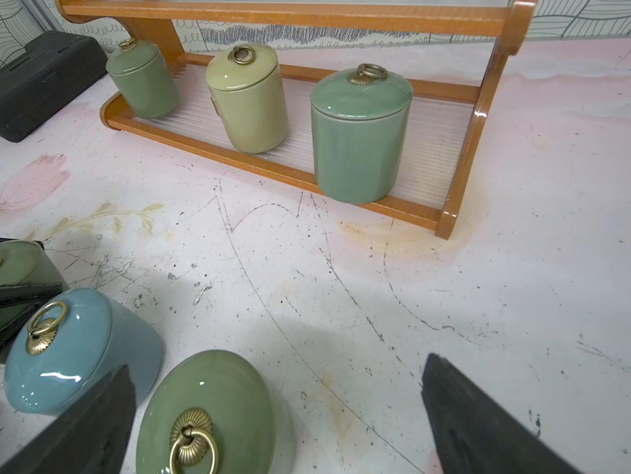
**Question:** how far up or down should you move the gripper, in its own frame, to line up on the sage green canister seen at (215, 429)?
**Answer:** 6.9cm down.

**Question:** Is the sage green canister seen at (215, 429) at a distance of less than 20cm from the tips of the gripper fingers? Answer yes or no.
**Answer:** Yes.

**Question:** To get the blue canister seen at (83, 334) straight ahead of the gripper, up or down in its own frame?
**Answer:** Down.

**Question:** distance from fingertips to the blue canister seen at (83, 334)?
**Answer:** 16.3cm.

